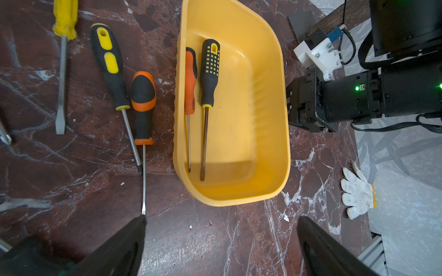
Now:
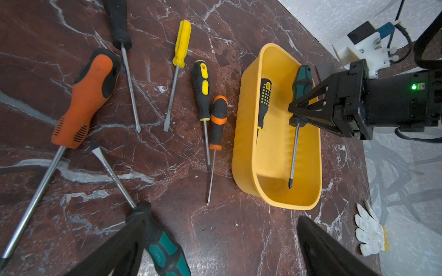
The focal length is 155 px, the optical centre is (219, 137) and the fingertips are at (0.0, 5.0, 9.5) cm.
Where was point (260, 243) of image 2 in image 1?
[225, 239]
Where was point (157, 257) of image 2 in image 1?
out of view
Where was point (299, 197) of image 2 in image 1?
[265, 182]
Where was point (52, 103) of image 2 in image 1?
out of view
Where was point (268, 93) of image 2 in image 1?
[216, 59]
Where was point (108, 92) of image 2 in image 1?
out of view
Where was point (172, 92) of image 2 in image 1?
[62, 76]
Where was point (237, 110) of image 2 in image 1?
[175, 88]
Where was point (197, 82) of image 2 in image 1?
[97, 56]
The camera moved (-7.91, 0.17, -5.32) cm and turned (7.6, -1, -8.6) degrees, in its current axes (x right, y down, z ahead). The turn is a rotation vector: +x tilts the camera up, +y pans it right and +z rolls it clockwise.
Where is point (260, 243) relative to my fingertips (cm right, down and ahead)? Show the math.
Same point in image 1: (225, 239)
Lens distortion: small
Without the rotation = (225, 239) rotated by (-7.6, 1, 8.6) degrees = (210, 271)
Disparity in x = 210 − 260 = -50 px
Pixels from centre = 210 − 219 = -9 px
Depth = (focal length × move right − pixels from centre × move ahead) ÷ disparity = (155 × (-7.91) − (-9) × (-5.32)) ÷ (-50) = (-1226.05 − 47.88) ÷ (-50) = -1273.93 ÷ (-50) = 25.5 cm
Right of the camera ≈ 6.7 cm
Down from the camera ≈ 16.4 cm
Offset = (right, down, depth) − fingertips = (6.7, 16.4, 25.5) − (0.0, 5.0, 9.5) = (6.7, 11.4, 16.0) cm
Is that point where the fingertips would close? no
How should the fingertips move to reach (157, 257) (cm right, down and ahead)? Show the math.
Same point in image 1: out of view, so can't triangulate
Depth ≈ 15.7 cm
Right of the camera ≈ -6.4 cm
Down from the camera ≈ 11.4 cm
Offset = (right, down, depth) − fingertips = (-6.4, 11.4, 15.7) − (0.0, 5.0, 9.5) = (-6.4, 6.4, 6.2) cm
Is that point where the fingertips would close? no
